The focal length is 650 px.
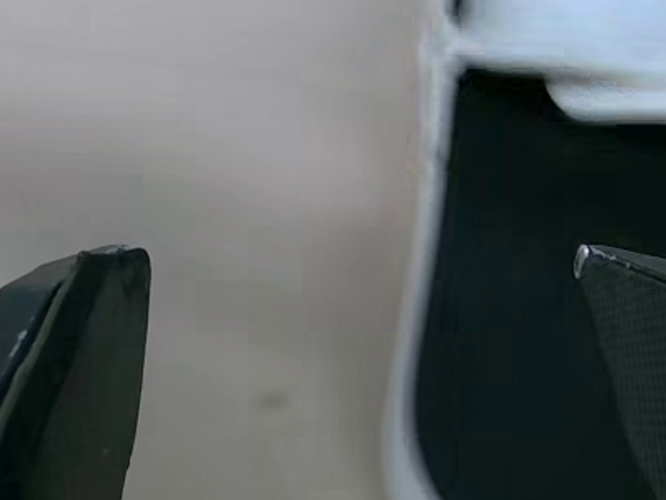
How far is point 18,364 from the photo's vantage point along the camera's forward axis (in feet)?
0.20

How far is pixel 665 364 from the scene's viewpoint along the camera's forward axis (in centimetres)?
8.0

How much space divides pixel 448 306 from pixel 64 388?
0.324ft

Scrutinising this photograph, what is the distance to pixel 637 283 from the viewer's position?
8.7cm

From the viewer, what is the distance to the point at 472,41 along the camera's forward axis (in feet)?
0.60

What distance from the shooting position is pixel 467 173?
0.17m

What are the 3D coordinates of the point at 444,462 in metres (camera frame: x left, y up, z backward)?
(-0.021, -0.040, -0.125)

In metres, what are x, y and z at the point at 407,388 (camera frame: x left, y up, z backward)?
(-0.015, -0.028, -0.136)

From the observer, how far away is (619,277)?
92 millimetres

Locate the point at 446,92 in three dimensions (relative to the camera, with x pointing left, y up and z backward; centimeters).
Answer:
(-3.2, 4.4, -18.1)

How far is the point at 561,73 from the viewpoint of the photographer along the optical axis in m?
0.18

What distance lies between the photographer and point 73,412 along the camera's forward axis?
0.07 meters

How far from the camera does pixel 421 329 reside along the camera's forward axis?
144 millimetres
